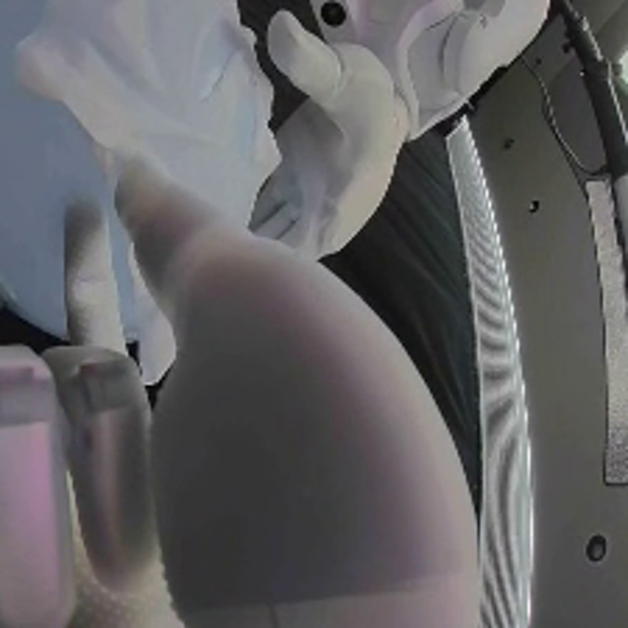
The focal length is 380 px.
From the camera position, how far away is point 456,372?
1551 millimetres

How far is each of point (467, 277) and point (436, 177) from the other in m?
0.479

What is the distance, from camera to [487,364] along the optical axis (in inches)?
64.67

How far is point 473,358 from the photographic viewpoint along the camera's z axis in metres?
1.673

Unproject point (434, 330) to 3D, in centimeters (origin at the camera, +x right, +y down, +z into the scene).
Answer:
(48.2, 5.1, 152.9)

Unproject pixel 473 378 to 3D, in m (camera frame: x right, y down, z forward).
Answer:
(0.697, 0.211, 1.626)

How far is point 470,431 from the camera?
4.922 ft

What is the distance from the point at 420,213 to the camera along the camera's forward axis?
69.93 inches

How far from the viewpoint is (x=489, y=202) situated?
2.039 m

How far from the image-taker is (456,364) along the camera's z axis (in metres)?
1.567

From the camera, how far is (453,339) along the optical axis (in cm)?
161.1

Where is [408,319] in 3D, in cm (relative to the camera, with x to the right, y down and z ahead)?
(35.6, 1.6, 143.9)

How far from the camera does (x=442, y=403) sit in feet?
4.672

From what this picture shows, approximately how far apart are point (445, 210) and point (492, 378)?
73.3cm
